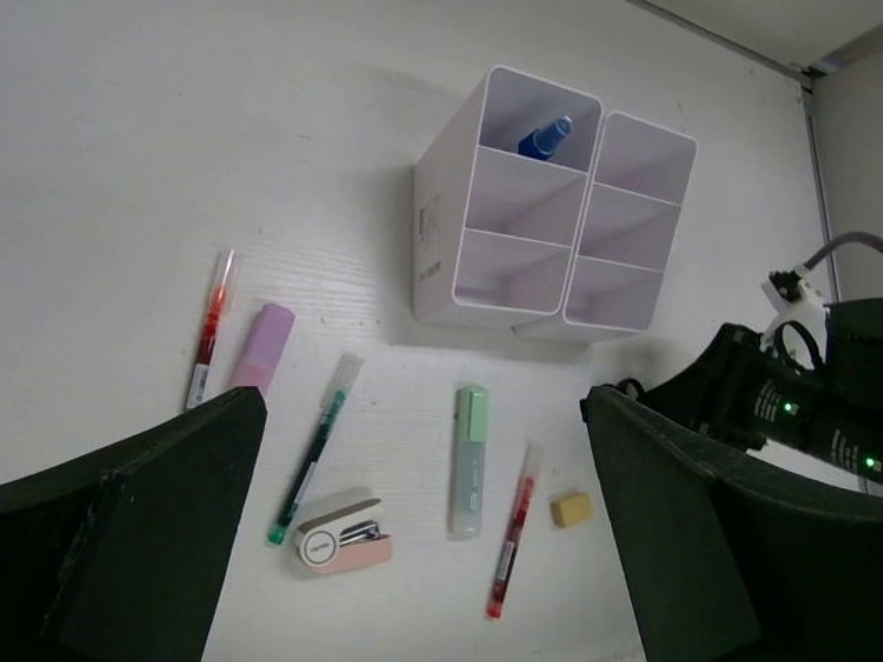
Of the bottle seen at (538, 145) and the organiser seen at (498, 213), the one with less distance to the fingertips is the bottle.
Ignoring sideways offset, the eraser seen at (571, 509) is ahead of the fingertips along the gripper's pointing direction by 4 inches.
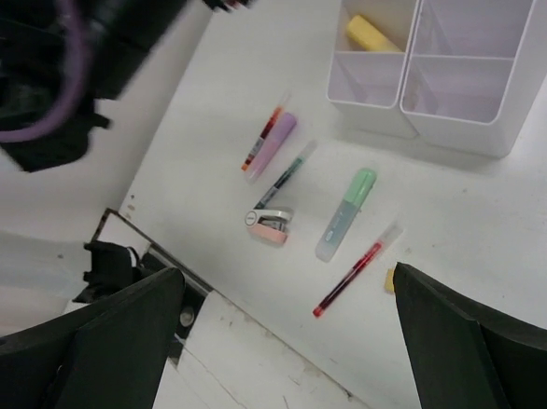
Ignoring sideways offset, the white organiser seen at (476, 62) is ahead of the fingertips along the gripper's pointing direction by 9 inches.
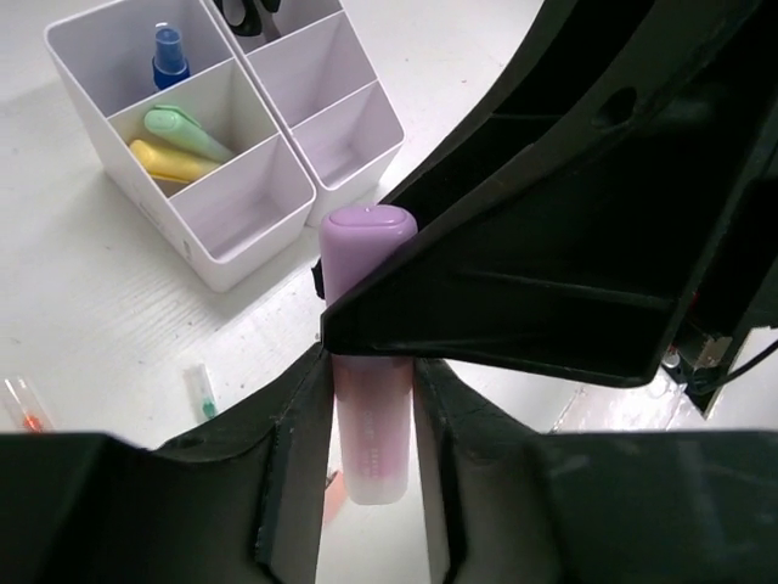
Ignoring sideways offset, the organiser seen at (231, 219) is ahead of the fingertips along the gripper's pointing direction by 8 inches.
